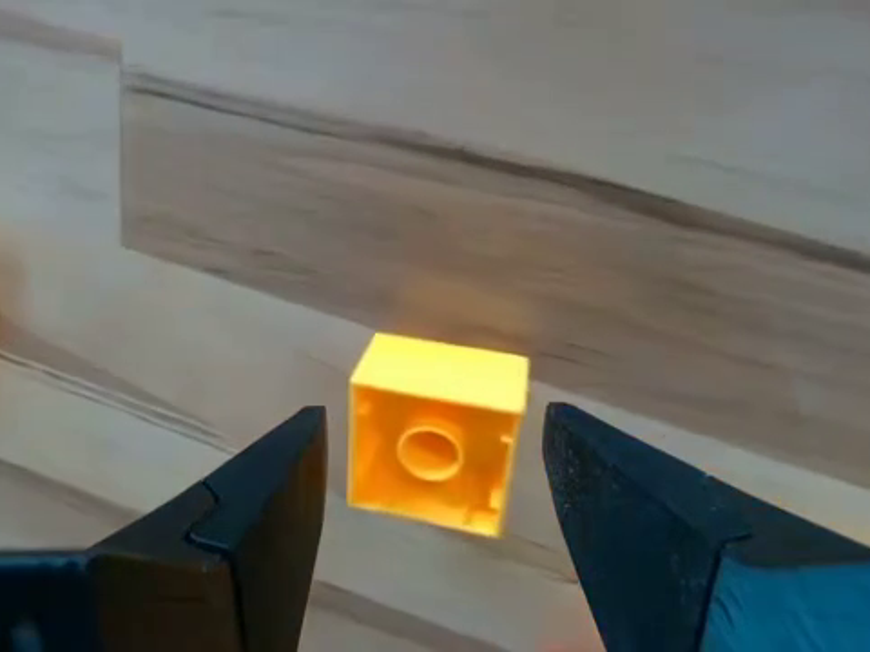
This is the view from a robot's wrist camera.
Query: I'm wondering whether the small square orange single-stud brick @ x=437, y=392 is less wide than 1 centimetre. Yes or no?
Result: No
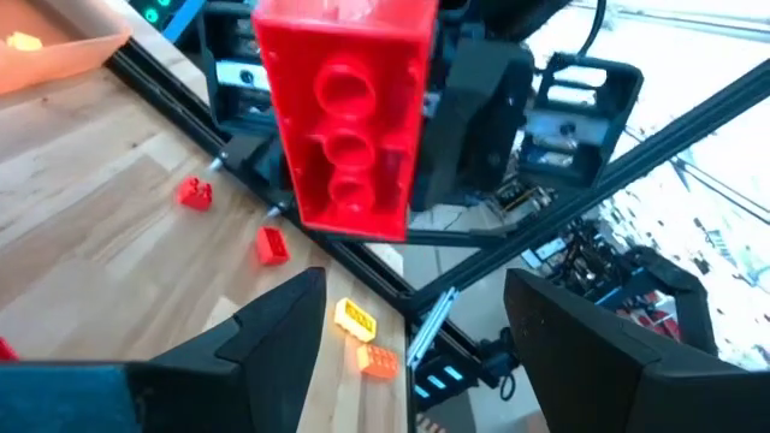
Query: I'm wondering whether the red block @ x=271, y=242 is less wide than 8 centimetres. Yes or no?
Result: Yes
